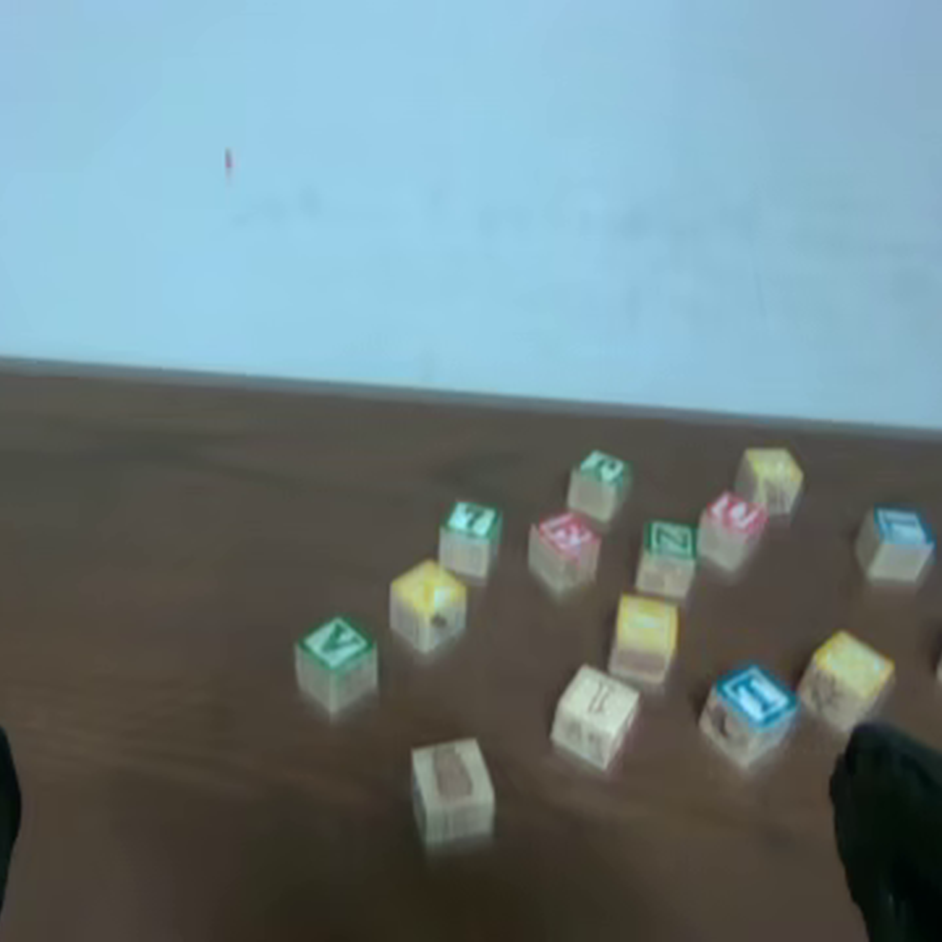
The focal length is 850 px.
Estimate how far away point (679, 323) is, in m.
0.62
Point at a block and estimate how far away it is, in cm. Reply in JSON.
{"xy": [603, 702], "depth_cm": 39.7}
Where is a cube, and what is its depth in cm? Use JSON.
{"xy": [846, 679], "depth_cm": 41.4}
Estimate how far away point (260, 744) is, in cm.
40.9
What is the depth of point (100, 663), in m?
0.45
